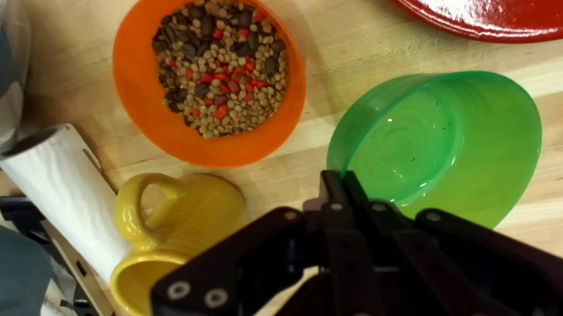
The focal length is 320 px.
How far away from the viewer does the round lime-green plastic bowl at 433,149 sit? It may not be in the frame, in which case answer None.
about 21.4 cm
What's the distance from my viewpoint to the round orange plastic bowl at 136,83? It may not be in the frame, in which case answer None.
about 22.2 cm
